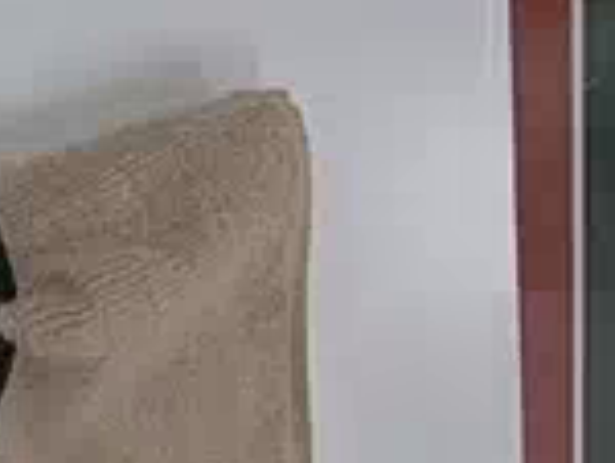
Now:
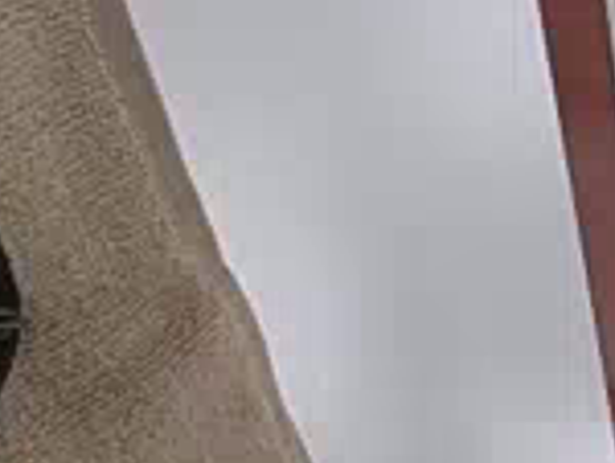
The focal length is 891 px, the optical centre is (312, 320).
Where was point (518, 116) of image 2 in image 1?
[489, 393]
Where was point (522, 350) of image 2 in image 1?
out of view
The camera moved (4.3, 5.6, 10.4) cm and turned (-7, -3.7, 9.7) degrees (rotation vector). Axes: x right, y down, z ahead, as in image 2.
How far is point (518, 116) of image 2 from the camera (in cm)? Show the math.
In image 1: (489, 393)
Lens distortion: small
Without the rotation = (489, 393) rotated by (7, 3.7, -9.7) degrees = (550, 248)
Shift in y = 248 - 116 = 132 px
Pixels from centre = 248 - 320 = -72 px
Depth = (focal length * move down - pixels from centre * move ahead) / shift = (891 * 5.6 - (-72) * 10.4) / 132 = (4989.6 - (-748.8)) / 132 = 5738.4 / 132 = 43.5 cm
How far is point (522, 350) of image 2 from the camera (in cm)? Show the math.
In image 1: out of view, so can't triangulate
Depth: about 45.0 cm
